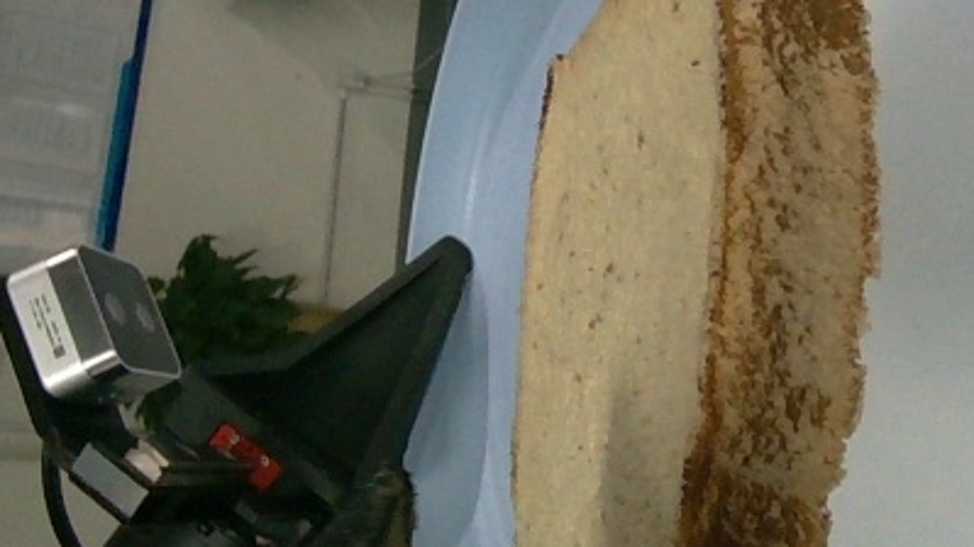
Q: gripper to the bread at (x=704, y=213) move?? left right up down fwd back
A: 0.003 m to the right / 0.024 m up / 0.015 m forward
